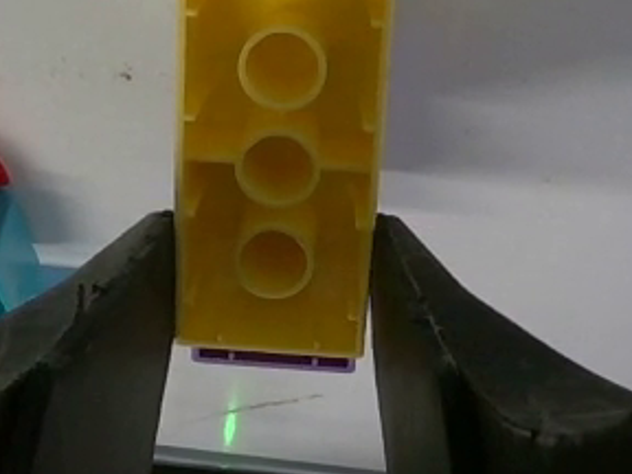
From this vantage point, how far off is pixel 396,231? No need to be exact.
~5 inches

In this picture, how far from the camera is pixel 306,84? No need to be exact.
~5 inches

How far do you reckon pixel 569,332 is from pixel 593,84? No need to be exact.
~4 inches

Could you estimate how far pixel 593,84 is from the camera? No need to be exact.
~6 inches

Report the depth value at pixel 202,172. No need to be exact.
~5 inches

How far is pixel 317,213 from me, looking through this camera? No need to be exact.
~5 inches

